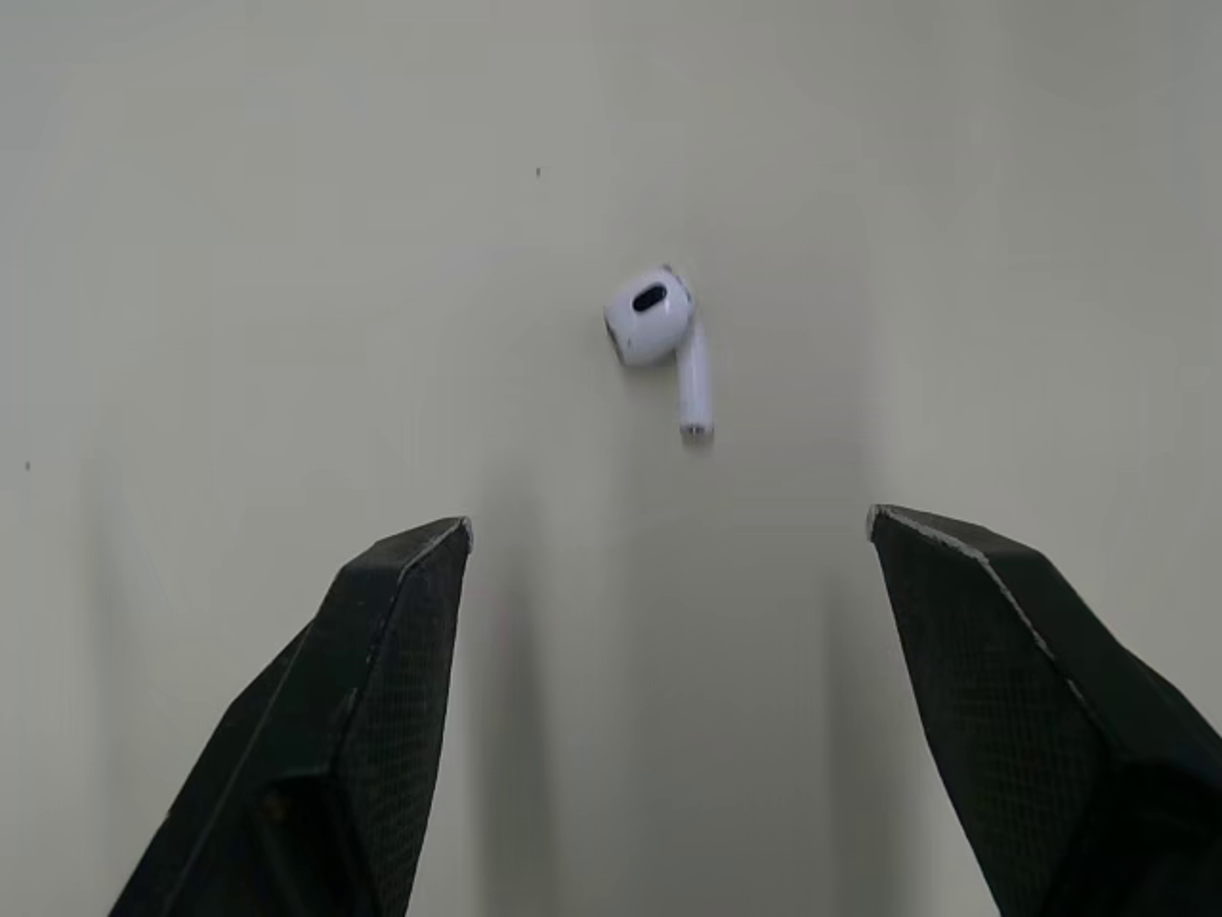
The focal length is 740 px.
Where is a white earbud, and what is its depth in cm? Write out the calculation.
Pixel: (652, 316)
Edges: (636, 280), (699, 437)
Size in the image = sqrt((699 - 636)**2 + (437 - 280)**2) = 169 px
Physical size ~ 2.9 cm
Depth = focal length * physical size / size in the image = 740 * 2.9 / 169 = 12.7 cm
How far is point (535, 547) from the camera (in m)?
0.128
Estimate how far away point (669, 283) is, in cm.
12.3
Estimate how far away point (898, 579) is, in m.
0.096
